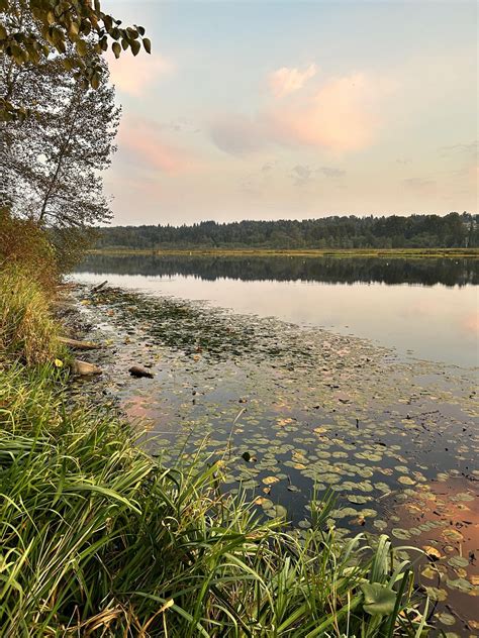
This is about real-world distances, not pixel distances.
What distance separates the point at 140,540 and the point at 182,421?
4.34m

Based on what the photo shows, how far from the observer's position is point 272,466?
5453mm

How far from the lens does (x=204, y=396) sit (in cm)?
833

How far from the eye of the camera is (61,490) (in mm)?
2523

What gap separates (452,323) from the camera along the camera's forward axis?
17.5 metres

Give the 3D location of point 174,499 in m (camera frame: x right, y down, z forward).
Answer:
(-0.55, 1.52, 3.15)

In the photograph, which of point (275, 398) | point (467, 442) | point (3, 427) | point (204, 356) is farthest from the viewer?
point (204, 356)

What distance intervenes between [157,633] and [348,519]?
2.82m

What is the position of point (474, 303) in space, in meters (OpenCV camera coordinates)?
(14.61, -0.97, 23.31)

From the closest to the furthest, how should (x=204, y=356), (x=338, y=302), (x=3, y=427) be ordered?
1. (x=3, y=427)
2. (x=204, y=356)
3. (x=338, y=302)

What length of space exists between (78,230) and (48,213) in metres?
1.80

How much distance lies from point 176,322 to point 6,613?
51.6ft

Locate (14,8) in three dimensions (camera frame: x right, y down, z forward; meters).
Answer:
(-1.65, -2.28, 2.75)

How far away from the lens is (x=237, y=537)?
97.3 inches

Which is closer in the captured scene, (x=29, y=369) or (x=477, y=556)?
(x=477, y=556)

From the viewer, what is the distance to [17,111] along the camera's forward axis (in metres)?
3.56

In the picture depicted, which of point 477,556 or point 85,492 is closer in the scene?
point 85,492

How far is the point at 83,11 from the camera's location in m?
2.36

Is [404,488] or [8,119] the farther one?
[404,488]

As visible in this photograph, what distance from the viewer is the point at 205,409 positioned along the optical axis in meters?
7.59

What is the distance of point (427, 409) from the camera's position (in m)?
7.74

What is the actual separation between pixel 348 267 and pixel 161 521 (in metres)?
63.2

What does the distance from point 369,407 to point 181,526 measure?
5864 millimetres
